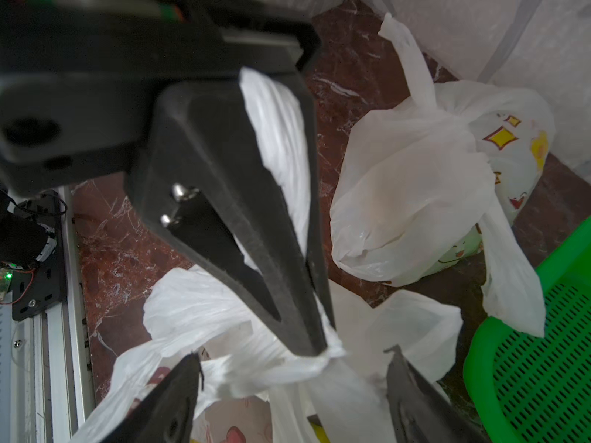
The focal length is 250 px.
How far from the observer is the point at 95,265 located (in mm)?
373

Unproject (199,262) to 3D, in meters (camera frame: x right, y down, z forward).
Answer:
(-0.036, 0.014, 0.092)

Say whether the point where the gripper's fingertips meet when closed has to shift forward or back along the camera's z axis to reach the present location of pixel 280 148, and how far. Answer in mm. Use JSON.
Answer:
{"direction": "back", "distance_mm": 29}

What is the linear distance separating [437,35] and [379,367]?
59.1cm

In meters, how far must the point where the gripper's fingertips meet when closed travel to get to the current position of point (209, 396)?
0.039

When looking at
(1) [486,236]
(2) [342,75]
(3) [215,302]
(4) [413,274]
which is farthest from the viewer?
(2) [342,75]

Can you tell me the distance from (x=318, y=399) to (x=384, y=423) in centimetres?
2.5

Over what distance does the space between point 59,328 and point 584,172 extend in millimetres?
790

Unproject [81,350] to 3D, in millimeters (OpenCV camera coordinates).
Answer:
(-285, 161, 325)

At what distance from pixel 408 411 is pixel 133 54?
11.2 cm

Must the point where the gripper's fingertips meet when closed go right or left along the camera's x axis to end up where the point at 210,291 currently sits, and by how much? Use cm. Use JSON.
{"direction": "left", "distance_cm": 3.9}

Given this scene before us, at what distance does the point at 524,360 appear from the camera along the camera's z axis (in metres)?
0.278

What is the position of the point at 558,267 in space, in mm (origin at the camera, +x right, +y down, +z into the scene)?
(237, 39, 228)

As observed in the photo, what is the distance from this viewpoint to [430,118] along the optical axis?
271 mm

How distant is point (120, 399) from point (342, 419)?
0.313 feet

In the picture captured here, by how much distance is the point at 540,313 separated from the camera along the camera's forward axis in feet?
0.628

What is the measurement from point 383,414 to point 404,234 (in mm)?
192

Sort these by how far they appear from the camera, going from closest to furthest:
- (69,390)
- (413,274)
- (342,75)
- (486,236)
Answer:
(486,236), (413,274), (69,390), (342,75)

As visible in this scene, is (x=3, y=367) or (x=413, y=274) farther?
(x=3, y=367)

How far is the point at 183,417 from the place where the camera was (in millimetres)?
79

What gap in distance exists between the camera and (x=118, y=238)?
1.273 feet

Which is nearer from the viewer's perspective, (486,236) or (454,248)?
(486,236)

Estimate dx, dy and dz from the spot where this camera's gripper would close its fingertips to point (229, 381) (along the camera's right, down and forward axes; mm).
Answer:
(-25, 8, 3)

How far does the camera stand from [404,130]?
27.8 cm

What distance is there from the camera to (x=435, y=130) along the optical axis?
10.28 inches

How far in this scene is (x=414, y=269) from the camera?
0.838ft

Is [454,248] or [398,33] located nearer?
[454,248]
